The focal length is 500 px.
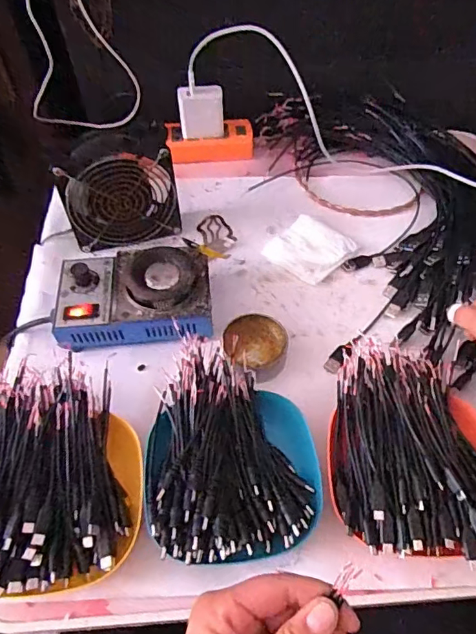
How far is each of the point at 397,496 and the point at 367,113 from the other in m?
0.49

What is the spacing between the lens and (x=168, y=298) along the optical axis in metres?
0.49

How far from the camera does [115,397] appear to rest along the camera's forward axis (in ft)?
1.56

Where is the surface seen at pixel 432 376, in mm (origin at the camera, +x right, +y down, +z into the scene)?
(170, 52, 432)

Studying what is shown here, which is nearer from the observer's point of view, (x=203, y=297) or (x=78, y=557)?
(x=78, y=557)

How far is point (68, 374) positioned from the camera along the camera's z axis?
0.44 metres

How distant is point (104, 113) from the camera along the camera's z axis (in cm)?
65.2

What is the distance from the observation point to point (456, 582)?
368 millimetres

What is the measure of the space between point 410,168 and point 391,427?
383 millimetres

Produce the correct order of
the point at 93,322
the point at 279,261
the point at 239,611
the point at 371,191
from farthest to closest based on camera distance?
the point at 371,191 → the point at 279,261 → the point at 93,322 → the point at 239,611

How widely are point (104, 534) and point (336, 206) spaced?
1.486 feet

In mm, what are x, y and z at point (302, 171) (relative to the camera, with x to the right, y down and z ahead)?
(85, -191, 662)

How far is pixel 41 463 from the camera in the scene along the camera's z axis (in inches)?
15.61

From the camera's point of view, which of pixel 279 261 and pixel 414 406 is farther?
pixel 279 261

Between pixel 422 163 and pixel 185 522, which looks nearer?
pixel 185 522

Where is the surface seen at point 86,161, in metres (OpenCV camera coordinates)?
(-0.152, -0.156, 0.519)

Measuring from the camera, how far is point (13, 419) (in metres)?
0.42

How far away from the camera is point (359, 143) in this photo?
665mm

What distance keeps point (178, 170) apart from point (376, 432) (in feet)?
1.41

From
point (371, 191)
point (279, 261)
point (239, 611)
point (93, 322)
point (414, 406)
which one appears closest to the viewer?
point (239, 611)

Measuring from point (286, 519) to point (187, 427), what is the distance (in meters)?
0.11

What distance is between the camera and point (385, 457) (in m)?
0.39

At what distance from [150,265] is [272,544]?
279 mm
